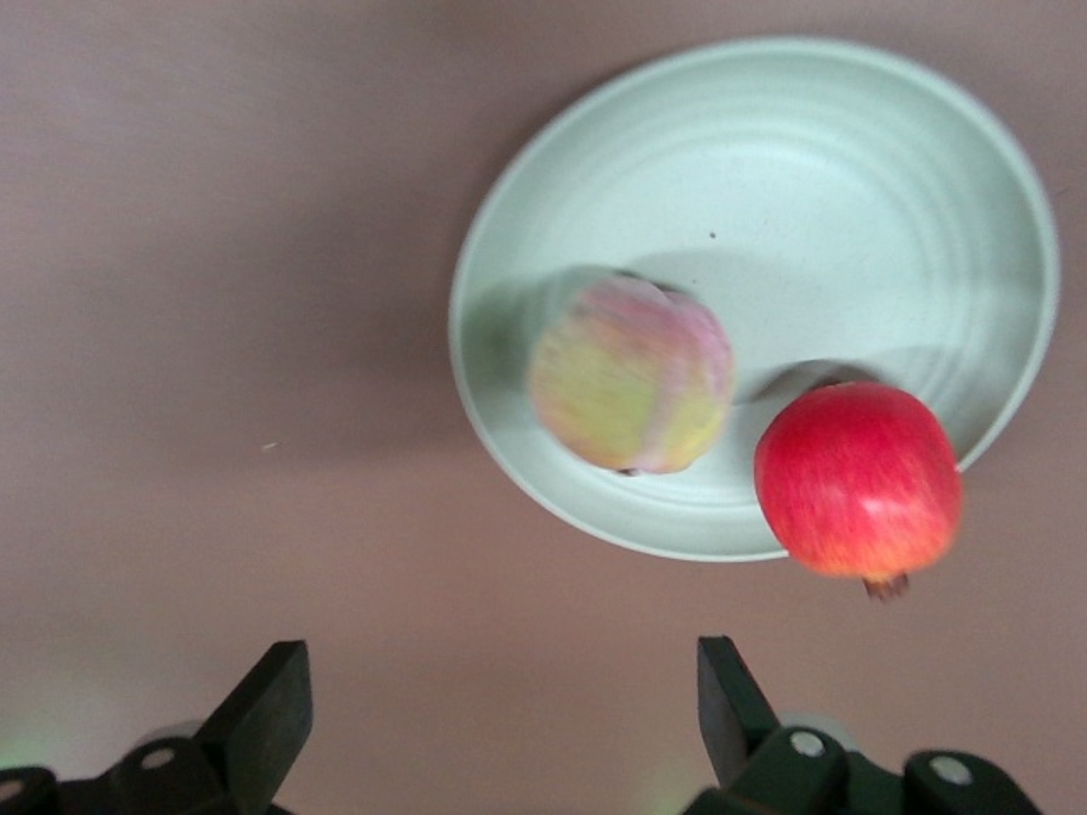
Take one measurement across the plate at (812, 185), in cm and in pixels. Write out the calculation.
Real size ≈ 23.2 cm
Edges: (473, 424), (1027, 159)
Apparent size = sqrt((1027 - 473)^2 + (424 - 159)^2) = 614 px
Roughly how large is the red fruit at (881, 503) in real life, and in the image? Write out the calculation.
Real size ≈ 7.8 cm
Edges: (787, 409), (937, 559)
Apparent size = sqrt((937 - 787)^2 + (559 - 409)^2) = 212 px
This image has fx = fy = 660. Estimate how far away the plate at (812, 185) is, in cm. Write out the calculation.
Depth = focal length * real size / apparent size = 660 * 23.2 / 614 = 24.9 cm
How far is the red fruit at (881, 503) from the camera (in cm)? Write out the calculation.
Depth = focal length * real size / apparent size = 660 * 7.8 / 212 = 24.3 cm
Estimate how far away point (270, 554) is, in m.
0.405
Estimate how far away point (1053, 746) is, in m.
0.414
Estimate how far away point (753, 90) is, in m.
0.224
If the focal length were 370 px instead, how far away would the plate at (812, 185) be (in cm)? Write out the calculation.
Depth = focal length * real size / apparent size = 370 * 23.2 / 614 = 14.0 cm
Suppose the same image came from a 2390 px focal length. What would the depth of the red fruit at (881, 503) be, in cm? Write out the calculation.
Depth = focal length * real size / apparent size = 2390 * 7.8 / 212 = 87.9 cm
